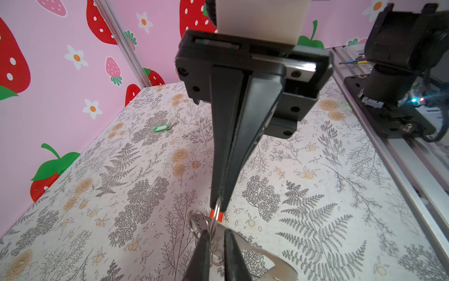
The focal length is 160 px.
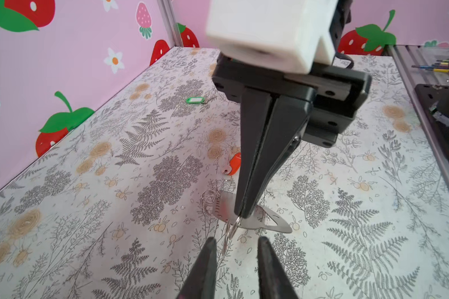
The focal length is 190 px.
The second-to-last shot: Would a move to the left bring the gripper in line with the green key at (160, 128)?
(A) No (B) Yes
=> B
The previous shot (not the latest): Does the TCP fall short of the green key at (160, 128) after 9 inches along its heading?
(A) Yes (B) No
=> A
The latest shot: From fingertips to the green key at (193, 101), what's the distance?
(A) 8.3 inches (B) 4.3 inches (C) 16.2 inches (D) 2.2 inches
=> C
